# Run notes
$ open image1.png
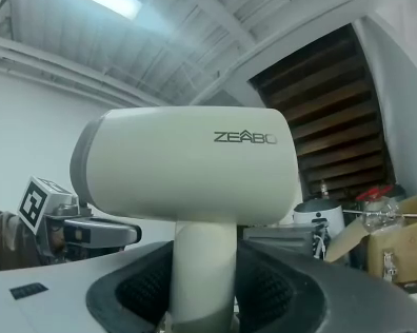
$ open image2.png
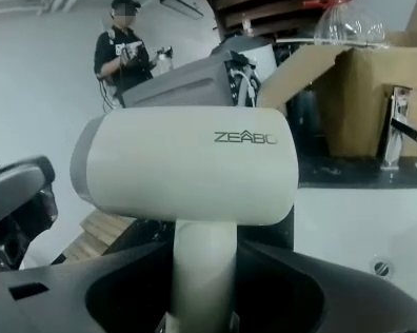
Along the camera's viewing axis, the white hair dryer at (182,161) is 7.5 cm out.
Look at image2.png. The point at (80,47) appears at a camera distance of 131.7 cm.
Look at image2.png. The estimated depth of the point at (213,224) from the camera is 8.4 cm.
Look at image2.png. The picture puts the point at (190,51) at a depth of 313.9 cm.
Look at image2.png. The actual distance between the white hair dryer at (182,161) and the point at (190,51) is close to 405.9 cm.
